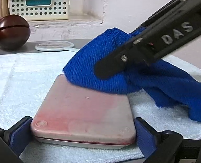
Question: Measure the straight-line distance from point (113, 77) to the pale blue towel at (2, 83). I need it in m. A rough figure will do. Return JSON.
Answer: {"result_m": 0.15}

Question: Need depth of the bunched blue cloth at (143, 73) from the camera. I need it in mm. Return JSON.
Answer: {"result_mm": 182}

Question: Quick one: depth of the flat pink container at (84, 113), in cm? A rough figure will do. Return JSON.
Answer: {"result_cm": 16}

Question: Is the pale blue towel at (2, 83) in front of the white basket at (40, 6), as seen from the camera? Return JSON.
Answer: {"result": true}

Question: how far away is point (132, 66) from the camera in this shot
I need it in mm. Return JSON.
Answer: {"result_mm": 179}

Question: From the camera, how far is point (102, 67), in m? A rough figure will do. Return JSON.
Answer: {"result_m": 0.18}

